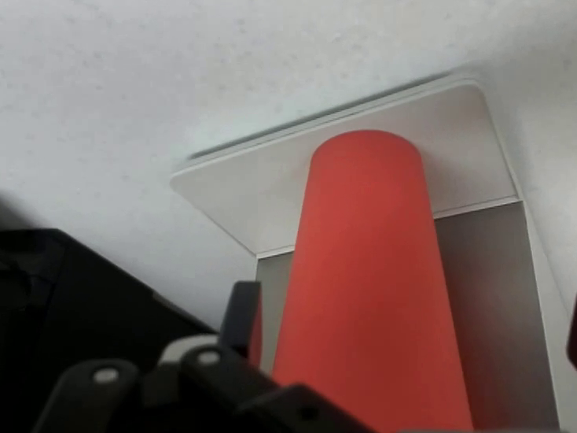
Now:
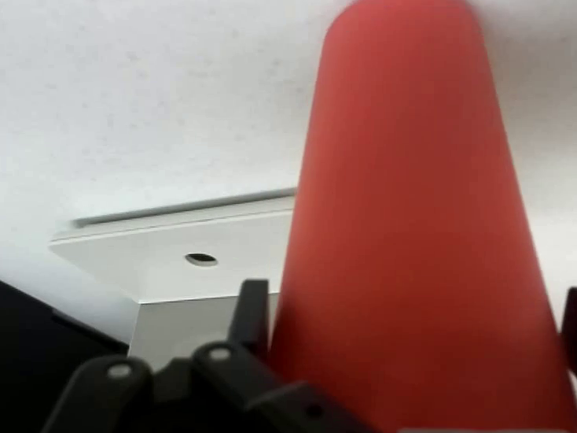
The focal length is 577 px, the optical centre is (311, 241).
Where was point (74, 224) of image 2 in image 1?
[194, 156]
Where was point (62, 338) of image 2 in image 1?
[163, 324]
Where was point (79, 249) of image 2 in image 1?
[203, 179]
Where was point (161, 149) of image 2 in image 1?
[305, 28]
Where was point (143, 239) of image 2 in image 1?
[276, 155]
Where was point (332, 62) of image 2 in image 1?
out of view
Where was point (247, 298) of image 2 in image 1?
on the gripper
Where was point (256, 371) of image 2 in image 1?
on the gripper
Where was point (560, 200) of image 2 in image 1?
out of view
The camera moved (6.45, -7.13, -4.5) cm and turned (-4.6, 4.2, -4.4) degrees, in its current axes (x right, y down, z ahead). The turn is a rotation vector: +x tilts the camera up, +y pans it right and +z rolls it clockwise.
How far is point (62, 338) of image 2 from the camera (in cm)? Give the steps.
In image 1: (163, 324)
Lens distortion: small
Without the rotation = (163, 324) rotated by (4.6, -4.2, 4.4) degrees = (114, 265)
Parallax in y = 265 - 338 = -73 px
Pixels from centre = 265 - 241 = 24 px
Depth = (focal length * move down - pixels from centre * move ahead) / parallax = (577 * (-7.13) - 24 * (-4.5)) / (-73) = (-4114.01 - (-108)) / (-73) = -4006.01 / (-73) = 54.9 cm
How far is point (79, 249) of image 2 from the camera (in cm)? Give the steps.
In image 1: (203, 179)
Lens distortion: small
Without the rotation = (203, 179) rotated by (4.6, -4.2, 4.4) degrees = (164, 120)
Parallax in y = 120 - 249 = -129 px
Pixels from centre = 120 - 241 = -121 px
Depth = (focal length * move down - pixels from centre * move ahead) / parallax = (577 * (-7.13) - (-121) * (-4.5)) / (-129) = (-4114.01 - 544.5) / (-129) = -4658.51 / (-129) = 36.1 cm
